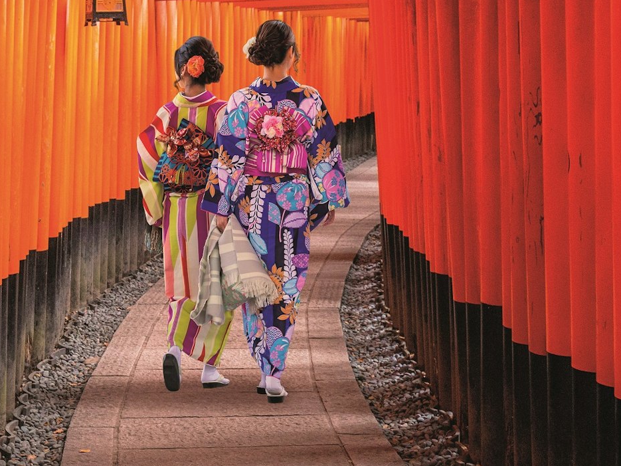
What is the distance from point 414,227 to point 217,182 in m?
1.85

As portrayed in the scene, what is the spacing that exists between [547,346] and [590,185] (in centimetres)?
74

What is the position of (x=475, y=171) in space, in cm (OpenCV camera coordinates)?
(81, -30, 591)

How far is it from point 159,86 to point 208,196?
6.65m

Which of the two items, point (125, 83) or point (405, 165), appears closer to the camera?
point (405, 165)

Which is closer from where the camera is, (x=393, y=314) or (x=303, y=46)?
(x=393, y=314)

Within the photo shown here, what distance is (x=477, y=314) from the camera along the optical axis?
609 centimetres

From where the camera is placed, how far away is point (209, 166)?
7346 millimetres

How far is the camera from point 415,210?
26.8 ft

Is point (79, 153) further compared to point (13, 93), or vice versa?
point (79, 153)

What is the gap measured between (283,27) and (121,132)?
5518 millimetres

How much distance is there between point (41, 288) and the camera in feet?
26.1

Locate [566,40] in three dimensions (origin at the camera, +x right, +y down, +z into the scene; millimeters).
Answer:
(943, -710, 4417)

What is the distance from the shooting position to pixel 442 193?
22.7 ft

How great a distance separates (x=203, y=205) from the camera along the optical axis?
7097mm

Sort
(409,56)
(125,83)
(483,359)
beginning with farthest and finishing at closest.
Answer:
(125,83) > (409,56) > (483,359)

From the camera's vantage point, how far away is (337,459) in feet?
19.3

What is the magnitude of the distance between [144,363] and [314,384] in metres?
1.28

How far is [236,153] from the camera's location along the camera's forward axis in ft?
22.0

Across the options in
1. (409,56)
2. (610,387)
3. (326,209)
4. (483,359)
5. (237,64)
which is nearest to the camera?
(610,387)

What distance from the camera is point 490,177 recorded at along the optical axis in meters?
5.57

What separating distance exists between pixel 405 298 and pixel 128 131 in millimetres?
4378

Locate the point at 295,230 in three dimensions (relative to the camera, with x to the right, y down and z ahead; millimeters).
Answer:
(-87, -16, 6713)
